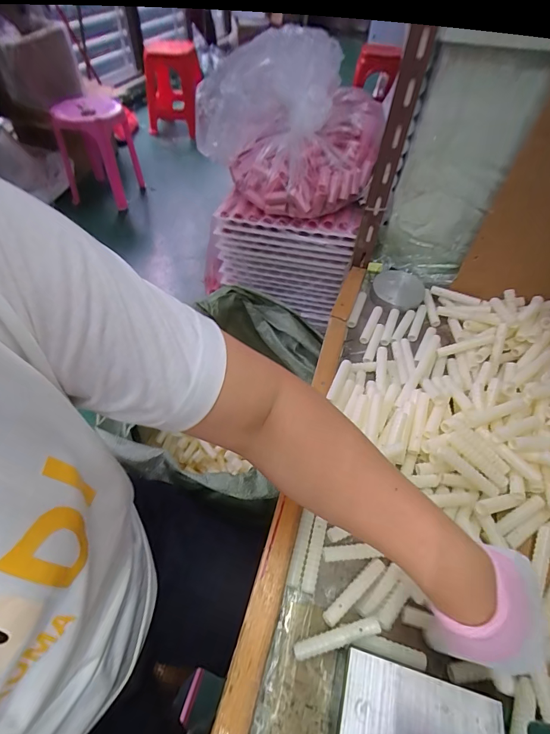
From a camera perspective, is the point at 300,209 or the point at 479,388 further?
the point at 300,209

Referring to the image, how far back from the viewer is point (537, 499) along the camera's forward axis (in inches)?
16.29

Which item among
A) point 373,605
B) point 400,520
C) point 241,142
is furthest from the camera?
point 241,142

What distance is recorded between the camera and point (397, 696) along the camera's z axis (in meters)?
0.29

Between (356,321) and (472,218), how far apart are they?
0.833ft

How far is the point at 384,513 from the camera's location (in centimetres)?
26.5

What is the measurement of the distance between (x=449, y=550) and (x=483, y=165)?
0.56m

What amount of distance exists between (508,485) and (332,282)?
1.642 ft

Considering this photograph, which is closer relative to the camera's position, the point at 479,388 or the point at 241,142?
the point at 479,388

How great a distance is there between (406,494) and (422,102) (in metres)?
0.56

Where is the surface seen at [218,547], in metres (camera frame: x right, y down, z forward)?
(-0.070, 0.226, 0.463)

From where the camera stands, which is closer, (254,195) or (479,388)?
(479,388)

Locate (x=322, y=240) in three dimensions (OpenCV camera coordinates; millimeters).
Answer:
(91, -243, 715)

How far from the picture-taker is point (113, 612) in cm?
33.5

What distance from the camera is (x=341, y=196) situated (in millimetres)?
655

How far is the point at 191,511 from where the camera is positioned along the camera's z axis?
496 millimetres

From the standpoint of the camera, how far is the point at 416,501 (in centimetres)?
27.4

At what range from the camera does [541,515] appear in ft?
1.34

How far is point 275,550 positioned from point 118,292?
11.62 inches

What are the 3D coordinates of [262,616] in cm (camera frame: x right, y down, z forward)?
(-1.1, 22.9, 34.0)

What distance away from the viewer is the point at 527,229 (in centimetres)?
64.5

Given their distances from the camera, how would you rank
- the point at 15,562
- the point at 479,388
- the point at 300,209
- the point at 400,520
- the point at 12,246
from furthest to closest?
1. the point at 300,209
2. the point at 479,388
3. the point at 400,520
4. the point at 15,562
5. the point at 12,246

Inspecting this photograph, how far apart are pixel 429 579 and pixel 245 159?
754 millimetres
